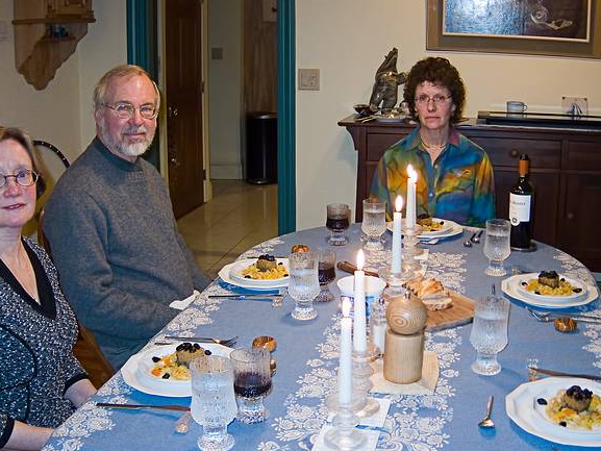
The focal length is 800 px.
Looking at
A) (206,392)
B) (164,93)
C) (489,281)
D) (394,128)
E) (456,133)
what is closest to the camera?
(206,392)

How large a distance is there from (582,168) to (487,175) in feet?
3.56

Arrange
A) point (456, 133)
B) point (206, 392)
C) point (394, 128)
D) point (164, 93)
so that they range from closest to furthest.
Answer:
point (206, 392) < point (456, 133) < point (394, 128) < point (164, 93)

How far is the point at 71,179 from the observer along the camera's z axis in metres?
2.40

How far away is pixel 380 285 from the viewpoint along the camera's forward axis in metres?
2.07

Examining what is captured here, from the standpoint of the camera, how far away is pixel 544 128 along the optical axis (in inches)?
152

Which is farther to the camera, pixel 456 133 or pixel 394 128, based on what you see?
pixel 394 128

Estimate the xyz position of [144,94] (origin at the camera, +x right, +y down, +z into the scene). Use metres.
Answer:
(-0.50, -0.42, 2.57)

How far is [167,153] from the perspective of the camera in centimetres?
583

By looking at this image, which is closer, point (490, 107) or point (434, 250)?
point (434, 250)

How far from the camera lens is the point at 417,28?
171 inches

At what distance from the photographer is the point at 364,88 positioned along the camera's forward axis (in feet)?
14.6

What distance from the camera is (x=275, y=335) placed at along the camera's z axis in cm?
185

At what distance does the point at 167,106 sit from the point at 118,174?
11.1ft

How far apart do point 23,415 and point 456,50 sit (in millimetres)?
3226

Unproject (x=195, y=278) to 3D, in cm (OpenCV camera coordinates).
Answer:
(-36, 18, 276)

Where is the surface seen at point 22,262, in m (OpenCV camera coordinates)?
(-0.65, 0.09, 1.91)

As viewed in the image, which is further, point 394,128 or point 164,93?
point 164,93

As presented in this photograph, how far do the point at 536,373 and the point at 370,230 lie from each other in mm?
1013

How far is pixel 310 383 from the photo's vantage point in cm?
160

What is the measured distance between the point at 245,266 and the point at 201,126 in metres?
4.44

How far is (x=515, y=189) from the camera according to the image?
252 cm

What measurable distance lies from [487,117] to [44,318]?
2.81 metres
